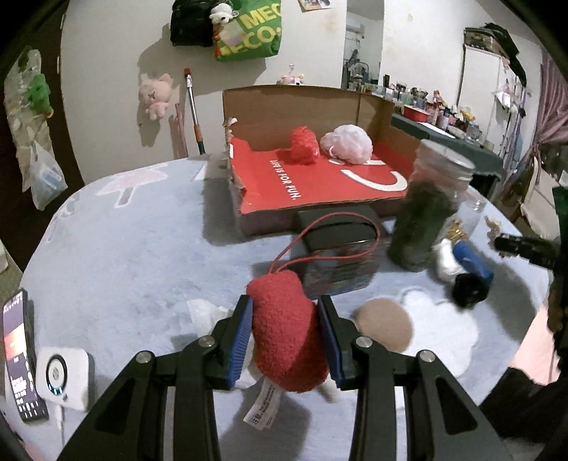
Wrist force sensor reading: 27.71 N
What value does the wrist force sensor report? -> 27.71 N
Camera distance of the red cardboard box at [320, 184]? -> The distance from the camera to the red cardboard box at [320, 184] is 31 centimeters.
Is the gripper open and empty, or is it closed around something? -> Closed around a red object
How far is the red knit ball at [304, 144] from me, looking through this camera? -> The red knit ball at [304, 144] is at a depth of 34 centimeters.
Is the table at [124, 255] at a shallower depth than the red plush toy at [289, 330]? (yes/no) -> No.
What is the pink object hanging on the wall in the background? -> A plush toy
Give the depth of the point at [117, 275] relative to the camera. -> Relative to the camera, the point at [117, 275] sits at a depth of 18 centimeters.
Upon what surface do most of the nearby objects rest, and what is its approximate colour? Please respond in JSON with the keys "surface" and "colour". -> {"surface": "table", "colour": "greyish blue"}
